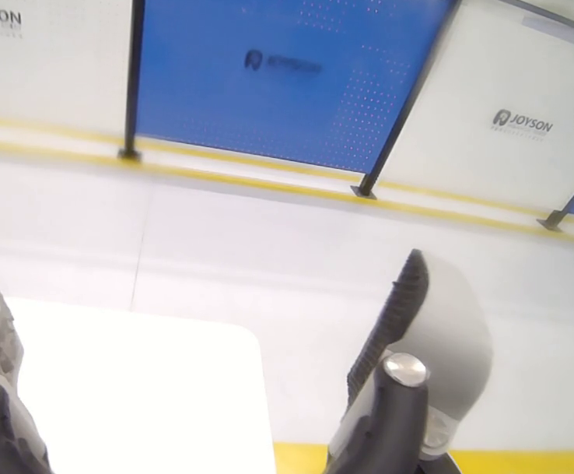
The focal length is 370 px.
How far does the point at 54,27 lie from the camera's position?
1.615 m

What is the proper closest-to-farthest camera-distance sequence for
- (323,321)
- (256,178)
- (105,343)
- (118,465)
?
(118,465), (105,343), (323,321), (256,178)

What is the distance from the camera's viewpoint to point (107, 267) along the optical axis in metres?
1.327

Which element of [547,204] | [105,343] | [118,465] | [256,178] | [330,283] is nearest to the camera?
[118,465]

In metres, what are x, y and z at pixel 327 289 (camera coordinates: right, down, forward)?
(0.162, 0.219, 1.619)

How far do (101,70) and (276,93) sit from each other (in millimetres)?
905

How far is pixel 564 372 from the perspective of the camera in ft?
5.496

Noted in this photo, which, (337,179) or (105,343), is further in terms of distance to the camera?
(337,179)

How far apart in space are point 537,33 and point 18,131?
9.070ft

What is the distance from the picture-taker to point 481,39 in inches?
83.41

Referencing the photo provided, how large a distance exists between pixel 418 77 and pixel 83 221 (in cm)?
184.7

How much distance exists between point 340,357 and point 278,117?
134.3cm

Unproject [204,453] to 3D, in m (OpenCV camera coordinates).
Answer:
(-0.079, 0.216, 0.348)

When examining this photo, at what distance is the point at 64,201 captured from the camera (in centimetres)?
152.9

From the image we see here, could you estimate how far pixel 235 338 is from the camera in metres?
0.480

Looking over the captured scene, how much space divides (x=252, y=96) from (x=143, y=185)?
744 mm

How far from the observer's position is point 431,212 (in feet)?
7.930

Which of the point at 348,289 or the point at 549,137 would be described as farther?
the point at 549,137

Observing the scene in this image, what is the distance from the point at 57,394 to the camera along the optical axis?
339mm

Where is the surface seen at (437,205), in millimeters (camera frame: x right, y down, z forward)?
(916, -188, 2558)

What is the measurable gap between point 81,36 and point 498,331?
2.323 metres

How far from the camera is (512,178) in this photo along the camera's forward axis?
2681mm

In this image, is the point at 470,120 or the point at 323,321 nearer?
the point at 323,321
